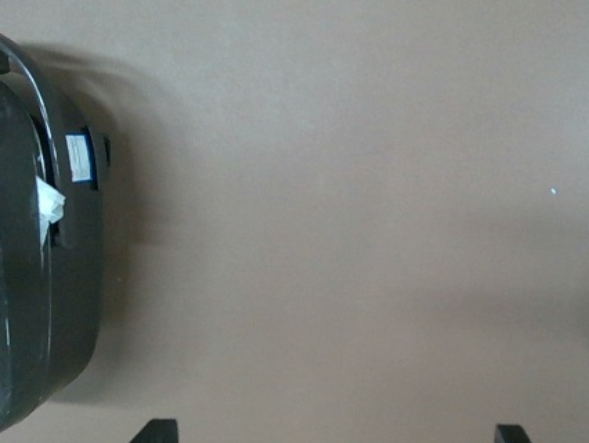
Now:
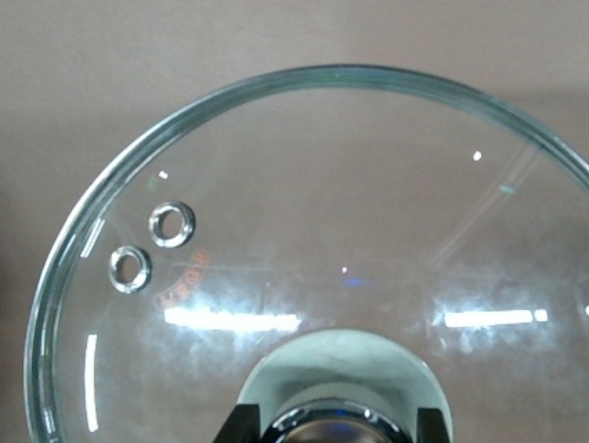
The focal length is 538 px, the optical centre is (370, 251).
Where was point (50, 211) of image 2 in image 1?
[225, 167]
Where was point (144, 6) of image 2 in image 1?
[330, 37]
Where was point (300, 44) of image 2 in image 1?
[431, 78]
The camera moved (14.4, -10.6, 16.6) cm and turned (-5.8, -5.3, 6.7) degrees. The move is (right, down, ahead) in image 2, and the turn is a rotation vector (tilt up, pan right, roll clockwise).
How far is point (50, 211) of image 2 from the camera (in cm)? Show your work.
Match in image 1: (225, 167)
Lens distortion: small
Corrected for the turn = (225, 167) rotated by (5.8, 5.3, -6.7) degrees = (263, 127)
Parallax in x = 263 - 50 = 213 px
Pixels from centre = 263 - 370 = -107 px
Depth = (focal length * move right - pixels from centre * move ahead) / parallax = (538 * 14.4 - (-107) * 16.6) / 213 = (7747.2 - (-1776.2)) / 213 = 9523.4 / 213 = 44.7 cm
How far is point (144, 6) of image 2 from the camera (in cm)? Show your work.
Match in image 1: (330, 37)
Lens distortion: small
Corrected for the turn = (330, 37) rotated by (5.8, 5.3, -6.7) degrees = (350, -24)
Parallax in x = 350 - 144 = 206 px
Pixels from centre = 350 - 370 = -20 px
Depth = (focal length * move right - pixels from centre * move ahead) / parallax = (538 * 14.4 - (-20) * 16.6) / 206 = (7747.2 - (-332)) / 206 = 8079.2 / 206 = 39.2 cm
